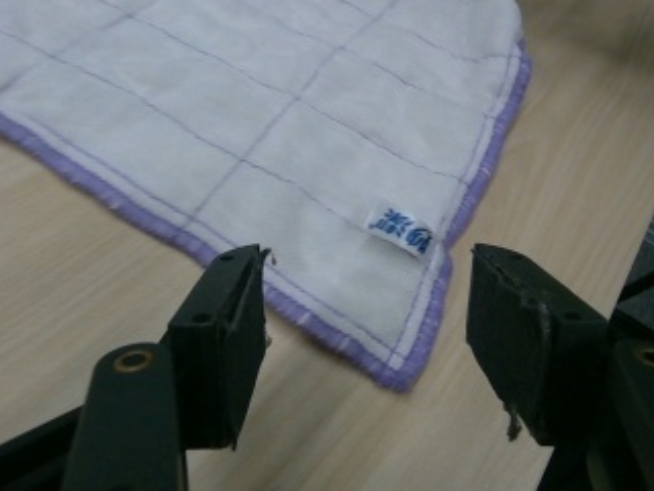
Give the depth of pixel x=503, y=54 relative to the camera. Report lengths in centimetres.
Close to 25.6 centimetres.

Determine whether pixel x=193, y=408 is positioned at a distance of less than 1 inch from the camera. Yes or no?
No.

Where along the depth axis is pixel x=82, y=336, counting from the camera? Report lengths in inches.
Maybe 4.9 inches.

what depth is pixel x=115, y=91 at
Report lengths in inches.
It's about 7.1 inches away.

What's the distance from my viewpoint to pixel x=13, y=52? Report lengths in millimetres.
Its depth is about 182 millimetres.

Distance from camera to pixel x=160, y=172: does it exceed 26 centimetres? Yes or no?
No.

